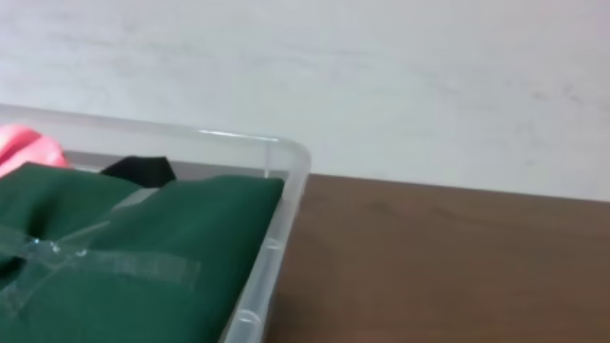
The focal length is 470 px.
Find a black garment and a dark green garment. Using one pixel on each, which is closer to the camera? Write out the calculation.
Black garment: at (147, 172), depth ≈ 32.8 cm
Dark green garment: at (142, 319), depth ≈ 16.6 cm
Comparison: 16.6 < 32.8
Answer: dark green garment
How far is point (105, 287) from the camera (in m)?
0.175
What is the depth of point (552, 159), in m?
0.607
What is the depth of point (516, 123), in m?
0.583
